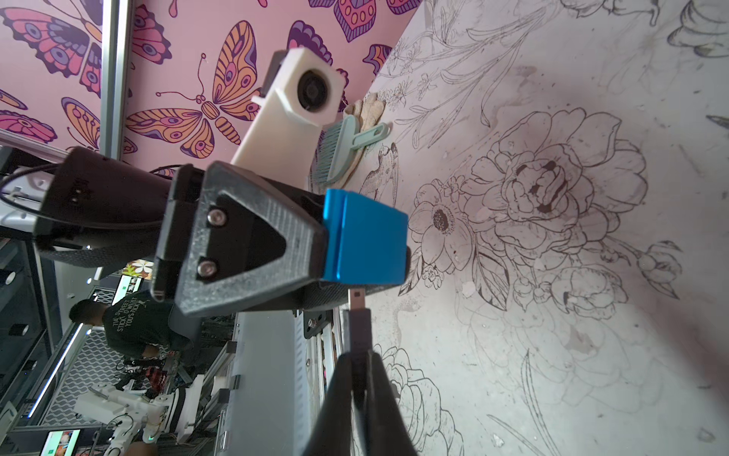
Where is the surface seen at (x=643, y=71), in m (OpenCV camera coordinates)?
(0.166, -0.082, 0.149)

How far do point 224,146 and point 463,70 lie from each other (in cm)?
53.2

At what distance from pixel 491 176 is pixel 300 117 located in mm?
158

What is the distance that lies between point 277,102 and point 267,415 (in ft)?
1.557

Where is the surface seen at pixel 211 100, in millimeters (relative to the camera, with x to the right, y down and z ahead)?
(-301, -235, 525)

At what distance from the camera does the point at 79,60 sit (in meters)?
0.450

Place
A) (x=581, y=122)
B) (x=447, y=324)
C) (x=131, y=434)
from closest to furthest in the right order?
(x=581, y=122)
(x=447, y=324)
(x=131, y=434)

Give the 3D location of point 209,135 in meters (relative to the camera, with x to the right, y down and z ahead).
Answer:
(-0.334, -0.185, 0.573)

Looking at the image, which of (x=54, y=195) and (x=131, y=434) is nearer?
(x=54, y=195)

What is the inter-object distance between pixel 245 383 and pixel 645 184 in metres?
0.692

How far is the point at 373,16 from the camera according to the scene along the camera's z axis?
47.4 cm

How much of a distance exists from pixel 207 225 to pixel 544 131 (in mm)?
223

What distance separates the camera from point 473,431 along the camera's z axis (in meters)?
0.170

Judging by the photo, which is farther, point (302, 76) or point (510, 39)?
point (510, 39)

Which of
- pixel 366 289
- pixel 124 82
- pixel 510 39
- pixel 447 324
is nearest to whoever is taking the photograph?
pixel 366 289

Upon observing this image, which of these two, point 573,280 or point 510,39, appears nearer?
point 573,280

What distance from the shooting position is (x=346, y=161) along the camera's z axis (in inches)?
16.81

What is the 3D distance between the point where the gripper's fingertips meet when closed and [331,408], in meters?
0.028

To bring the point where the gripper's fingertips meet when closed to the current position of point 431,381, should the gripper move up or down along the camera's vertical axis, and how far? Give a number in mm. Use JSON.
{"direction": "down", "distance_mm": 67}

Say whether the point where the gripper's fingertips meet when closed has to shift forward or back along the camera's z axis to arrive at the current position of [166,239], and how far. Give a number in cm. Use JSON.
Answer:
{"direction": "forward", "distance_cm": 2.2}

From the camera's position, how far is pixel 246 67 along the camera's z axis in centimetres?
49.5

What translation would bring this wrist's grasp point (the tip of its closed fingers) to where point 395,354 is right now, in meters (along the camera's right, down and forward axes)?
(0.035, 0.065, 0.147)

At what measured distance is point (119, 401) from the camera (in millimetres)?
656

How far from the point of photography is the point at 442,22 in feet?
1.095

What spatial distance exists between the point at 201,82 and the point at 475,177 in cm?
54.3

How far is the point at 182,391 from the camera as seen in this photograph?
830 millimetres

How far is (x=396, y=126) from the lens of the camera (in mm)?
355
